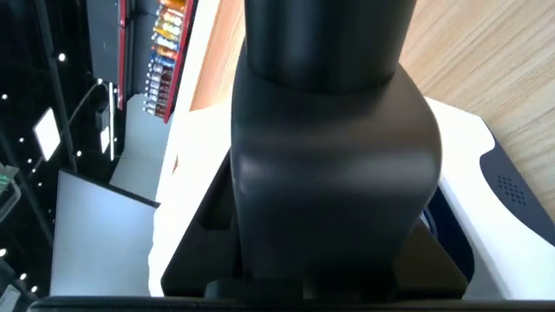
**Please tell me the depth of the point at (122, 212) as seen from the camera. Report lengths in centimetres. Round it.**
Roughly 66 cm

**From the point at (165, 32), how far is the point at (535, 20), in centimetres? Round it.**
Roughly 248 cm

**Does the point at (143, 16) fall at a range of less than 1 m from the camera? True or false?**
False

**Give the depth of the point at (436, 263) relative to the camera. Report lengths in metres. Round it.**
Roughly 0.07 m

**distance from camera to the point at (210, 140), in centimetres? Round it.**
Roughly 32 cm

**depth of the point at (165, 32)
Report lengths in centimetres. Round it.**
Roughly 223 cm

